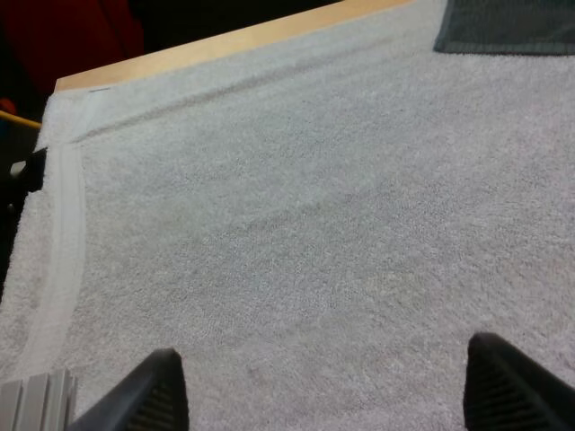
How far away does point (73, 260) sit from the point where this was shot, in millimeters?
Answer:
It's 329 millimeters away.
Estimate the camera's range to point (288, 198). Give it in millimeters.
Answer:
It's roughly 322 millimeters from the lens.
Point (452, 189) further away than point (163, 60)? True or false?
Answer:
False
